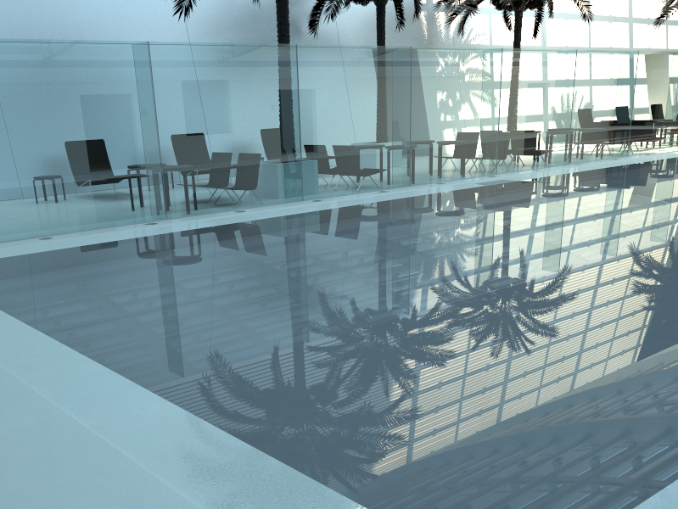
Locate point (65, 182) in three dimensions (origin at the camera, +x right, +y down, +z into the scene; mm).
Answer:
(-4021, -1039, 11066)

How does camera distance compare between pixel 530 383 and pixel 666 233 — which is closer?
pixel 530 383

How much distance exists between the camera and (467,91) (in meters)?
16.7

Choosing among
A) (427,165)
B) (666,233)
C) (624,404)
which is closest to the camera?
(624,404)

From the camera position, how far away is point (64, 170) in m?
11.0

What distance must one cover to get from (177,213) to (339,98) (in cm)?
394

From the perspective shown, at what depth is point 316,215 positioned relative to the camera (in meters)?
12.4

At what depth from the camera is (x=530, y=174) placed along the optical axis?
1774 centimetres

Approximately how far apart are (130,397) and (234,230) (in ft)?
22.3

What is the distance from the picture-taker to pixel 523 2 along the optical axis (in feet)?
79.5

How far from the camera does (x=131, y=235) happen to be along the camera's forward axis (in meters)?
11.0

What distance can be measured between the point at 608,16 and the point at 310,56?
2241 cm

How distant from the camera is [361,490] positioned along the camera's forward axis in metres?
3.28

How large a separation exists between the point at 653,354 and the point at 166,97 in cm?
901

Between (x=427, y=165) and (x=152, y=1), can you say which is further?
(x=152, y=1)

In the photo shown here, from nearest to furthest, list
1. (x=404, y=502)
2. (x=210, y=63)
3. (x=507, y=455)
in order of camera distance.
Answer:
(x=404, y=502), (x=507, y=455), (x=210, y=63)

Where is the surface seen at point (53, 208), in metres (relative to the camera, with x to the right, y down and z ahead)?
(-4.19, -0.67, 10.98)

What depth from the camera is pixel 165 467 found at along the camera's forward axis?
11.5ft

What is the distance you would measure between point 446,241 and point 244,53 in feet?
17.6

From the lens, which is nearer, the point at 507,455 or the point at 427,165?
the point at 507,455

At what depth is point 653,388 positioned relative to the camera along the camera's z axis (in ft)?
14.6

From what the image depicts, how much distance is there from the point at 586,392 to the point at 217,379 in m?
2.32

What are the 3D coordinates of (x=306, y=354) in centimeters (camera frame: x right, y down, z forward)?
(-23, 71, 529)
